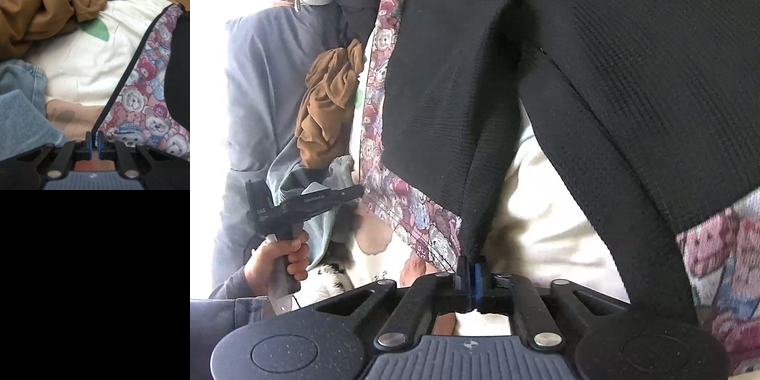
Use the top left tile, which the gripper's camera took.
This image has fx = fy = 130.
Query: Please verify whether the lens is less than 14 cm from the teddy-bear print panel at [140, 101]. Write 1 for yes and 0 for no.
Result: 0
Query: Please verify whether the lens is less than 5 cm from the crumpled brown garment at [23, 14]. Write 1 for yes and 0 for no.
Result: 0
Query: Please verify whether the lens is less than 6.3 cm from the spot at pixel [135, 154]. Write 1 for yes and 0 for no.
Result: 0
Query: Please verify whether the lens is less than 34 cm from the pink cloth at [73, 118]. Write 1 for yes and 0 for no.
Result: 1
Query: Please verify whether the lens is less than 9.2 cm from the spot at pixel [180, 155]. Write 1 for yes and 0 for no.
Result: 0
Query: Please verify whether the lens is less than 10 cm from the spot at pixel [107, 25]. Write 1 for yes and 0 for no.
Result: 0
